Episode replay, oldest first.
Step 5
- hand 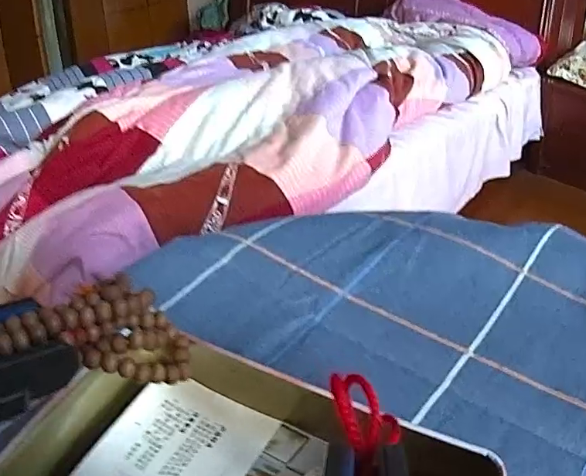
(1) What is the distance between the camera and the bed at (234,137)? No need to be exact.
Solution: Looks like 79 cm.
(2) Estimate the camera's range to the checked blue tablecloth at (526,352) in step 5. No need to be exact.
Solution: It's 25 cm away.
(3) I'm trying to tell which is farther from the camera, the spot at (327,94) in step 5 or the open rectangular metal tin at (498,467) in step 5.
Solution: The spot at (327,94) in step 5, it's more distant.
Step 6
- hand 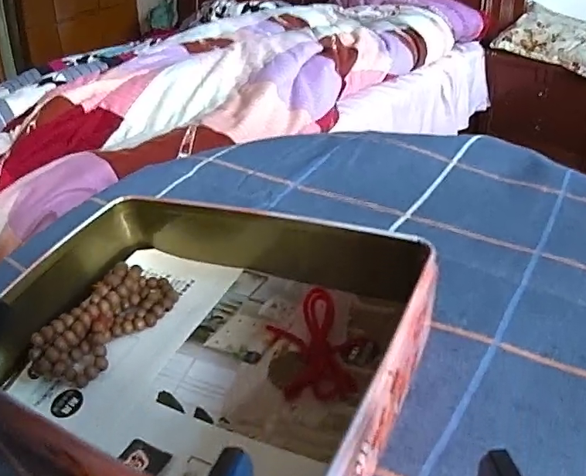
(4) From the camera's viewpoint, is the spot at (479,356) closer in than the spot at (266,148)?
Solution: yes
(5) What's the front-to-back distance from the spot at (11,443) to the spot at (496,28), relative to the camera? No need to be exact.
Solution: About 162 cm.
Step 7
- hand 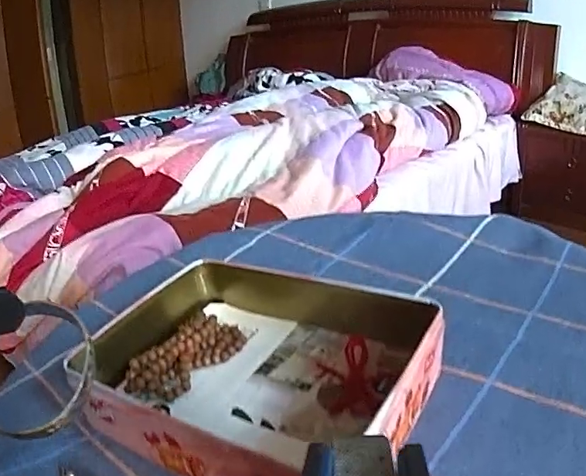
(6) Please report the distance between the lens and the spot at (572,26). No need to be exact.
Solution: Close to 185 cm.
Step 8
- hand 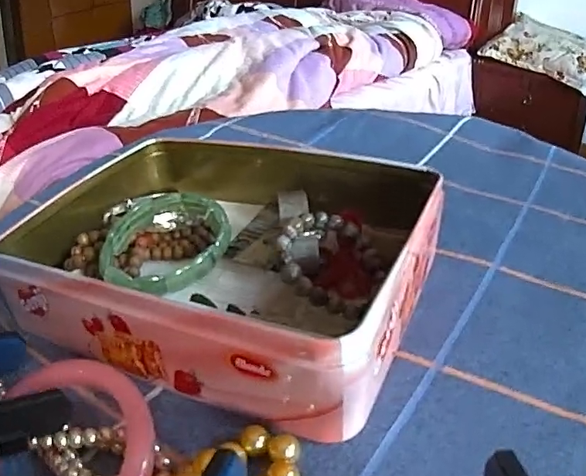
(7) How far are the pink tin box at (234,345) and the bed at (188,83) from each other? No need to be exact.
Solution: About 82 cm, straight-line.
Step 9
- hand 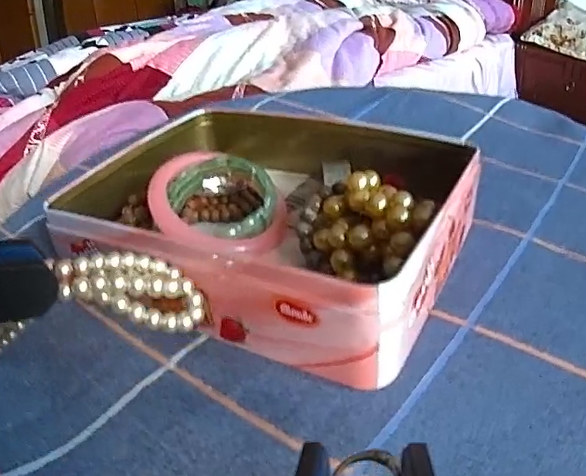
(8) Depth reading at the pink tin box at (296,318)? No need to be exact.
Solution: That's 17 cm.
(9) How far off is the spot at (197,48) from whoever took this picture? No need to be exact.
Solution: 90 cm.
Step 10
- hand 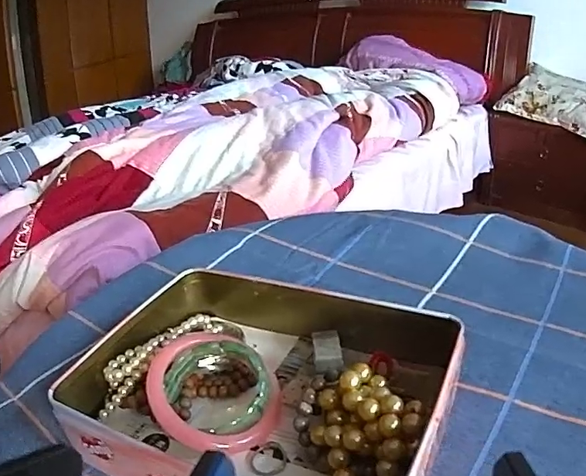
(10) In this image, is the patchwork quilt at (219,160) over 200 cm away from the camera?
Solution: no
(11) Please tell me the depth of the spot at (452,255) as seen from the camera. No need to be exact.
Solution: Around 41 cm.
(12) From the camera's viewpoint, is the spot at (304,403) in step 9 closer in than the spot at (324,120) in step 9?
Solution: yes
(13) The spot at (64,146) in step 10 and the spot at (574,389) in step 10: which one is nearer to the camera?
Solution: The spot at (574,389) in step 10 is nearer the lens.
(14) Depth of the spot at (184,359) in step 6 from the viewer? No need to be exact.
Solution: The depth is 22 cm.
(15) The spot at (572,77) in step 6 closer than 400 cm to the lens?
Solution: yes
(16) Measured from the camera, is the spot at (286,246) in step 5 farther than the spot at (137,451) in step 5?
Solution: yes
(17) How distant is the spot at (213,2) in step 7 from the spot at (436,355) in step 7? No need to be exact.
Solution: Around 355 cm.
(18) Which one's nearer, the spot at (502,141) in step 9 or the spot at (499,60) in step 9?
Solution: The closer one is the spot at (502,141) in step 9.
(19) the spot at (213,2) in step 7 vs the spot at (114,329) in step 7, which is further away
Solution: Farther: the spot at (213,2) in step 7
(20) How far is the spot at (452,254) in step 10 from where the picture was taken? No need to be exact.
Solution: Close to 41 cm.
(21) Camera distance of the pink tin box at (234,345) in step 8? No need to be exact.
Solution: It's about 15 cm away.
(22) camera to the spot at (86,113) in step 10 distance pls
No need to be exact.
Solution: The spot at (86,113) in step 10 sits about 190 cm away.
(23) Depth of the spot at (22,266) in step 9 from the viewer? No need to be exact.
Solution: Around 13 cm.
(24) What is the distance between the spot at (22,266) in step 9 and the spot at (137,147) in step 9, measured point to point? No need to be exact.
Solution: Somewhere around 17 cm.
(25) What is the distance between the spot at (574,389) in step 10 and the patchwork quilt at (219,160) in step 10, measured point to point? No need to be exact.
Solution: ~79 cm
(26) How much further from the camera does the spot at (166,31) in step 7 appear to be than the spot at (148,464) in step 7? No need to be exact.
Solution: I'd say 314 cm.
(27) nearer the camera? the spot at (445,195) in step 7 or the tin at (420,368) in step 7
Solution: The tin at (420,368) in step 7, I think.
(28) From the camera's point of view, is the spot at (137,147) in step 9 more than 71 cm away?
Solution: no
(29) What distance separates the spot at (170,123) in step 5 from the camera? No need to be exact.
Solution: The camera is 81 cm from the spot at (170,123) in step 5.
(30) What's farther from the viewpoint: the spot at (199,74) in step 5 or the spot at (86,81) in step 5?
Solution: It would be the spot at (86,81) in step 5.
